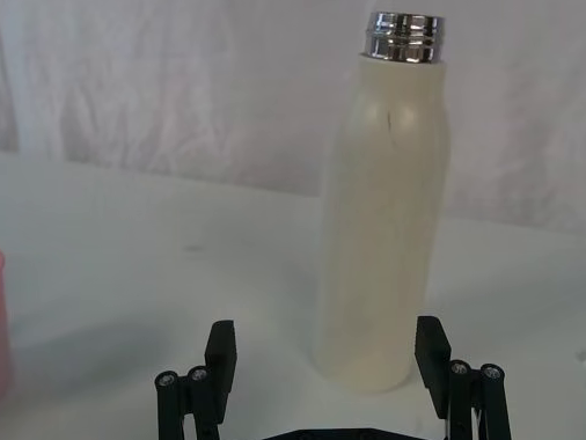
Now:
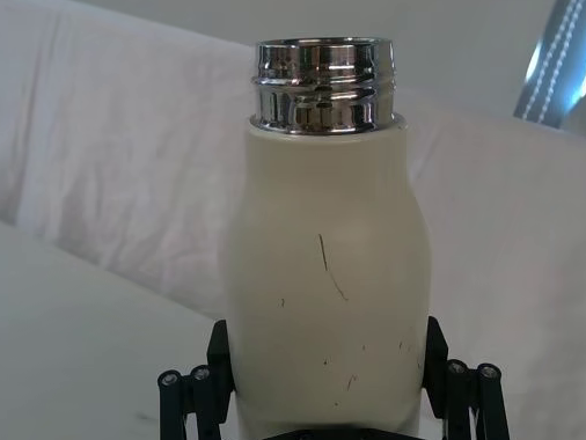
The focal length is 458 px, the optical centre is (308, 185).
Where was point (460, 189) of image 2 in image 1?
[415, 17]
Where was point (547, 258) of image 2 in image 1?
[499, 61]
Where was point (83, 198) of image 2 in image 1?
[77, 116]
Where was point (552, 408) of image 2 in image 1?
[523, 188]
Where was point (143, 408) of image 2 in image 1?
[190, 245]
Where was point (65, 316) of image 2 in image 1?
[99, 204]
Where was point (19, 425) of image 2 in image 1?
[97, 269]
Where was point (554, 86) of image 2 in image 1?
out of view
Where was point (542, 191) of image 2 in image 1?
[486, 1]
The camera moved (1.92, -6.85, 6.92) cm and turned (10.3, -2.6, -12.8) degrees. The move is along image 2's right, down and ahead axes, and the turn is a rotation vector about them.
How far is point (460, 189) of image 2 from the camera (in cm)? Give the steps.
In image 1: (415, 17)
Lens distortion: small
Without the rotation = (415, 17) rotated by (-10.3, 2.6, 12.8) degrees = (457, 132)
Disparity in y = 132 - 189 = -57 px
Pixels from centre = 132 - 185 = -53 px
Depth = (focal length * move down - pixels from centre * move ahead) / disparity = (458 * (-6.85) - (-53) * 6.92) / (-57) = (-3137.3 - (-366.76)) / (-57) = -2770.54 / (-57) = 48.6 cm
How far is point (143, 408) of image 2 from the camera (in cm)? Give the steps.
In image 1: (190, 245)
Lens distortion: small
Without the rotation = (190, 245) rotated by (-10.3, 2.6, 12.8) degrees = (188, 303)
Disparity in y = 303 - 408 = -105 px
Pixels from centre = 303 - 185 = 118 px
Depth = (focal length * move down - pixels from centre * move ahead) / disparity = (458 * (-6.85) - 118 * 6.92) / (-105) = (-3137.3 - 816.56) / (-105) = -3953.86 / (-105) = 37.7 cm
